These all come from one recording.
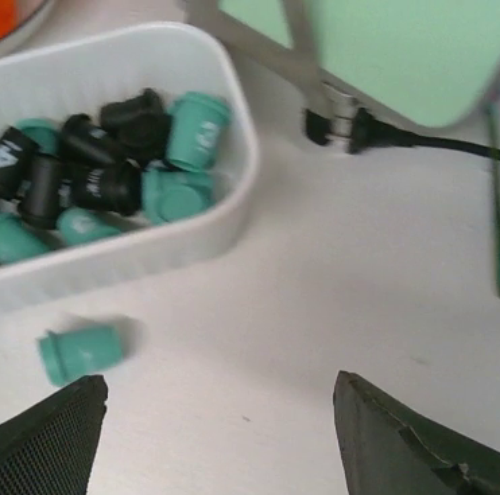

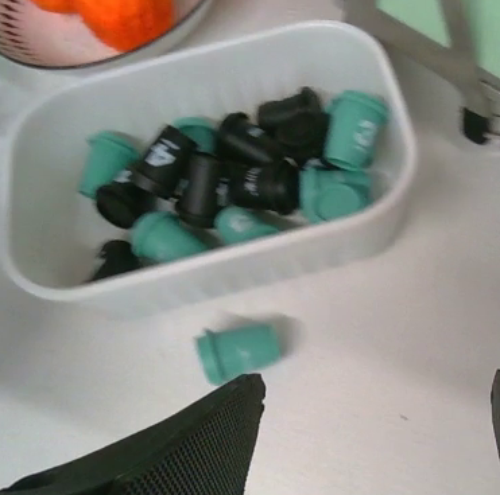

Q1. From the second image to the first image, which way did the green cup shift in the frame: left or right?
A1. left

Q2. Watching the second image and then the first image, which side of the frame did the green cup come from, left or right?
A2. right

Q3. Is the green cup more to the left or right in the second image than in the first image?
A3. right

